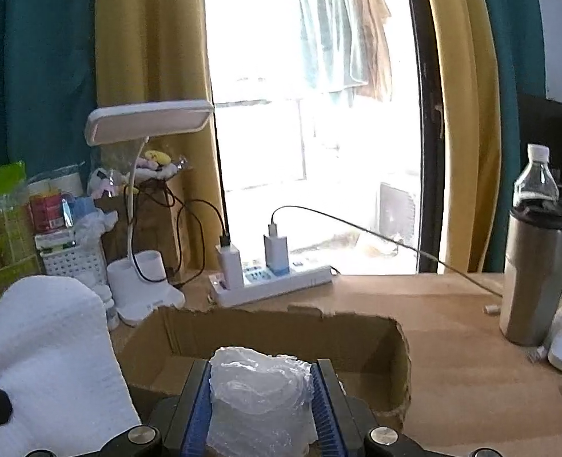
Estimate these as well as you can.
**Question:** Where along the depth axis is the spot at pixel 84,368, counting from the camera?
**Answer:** 0.141 m.

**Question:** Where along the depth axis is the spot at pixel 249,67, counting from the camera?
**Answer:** 1.871 m.

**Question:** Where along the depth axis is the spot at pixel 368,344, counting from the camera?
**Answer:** 0.329 m.

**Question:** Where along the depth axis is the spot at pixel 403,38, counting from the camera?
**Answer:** 1.465 m.

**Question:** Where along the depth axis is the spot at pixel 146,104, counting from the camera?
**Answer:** 0.339 m.

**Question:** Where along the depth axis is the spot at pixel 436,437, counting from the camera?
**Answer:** 0.246 m.

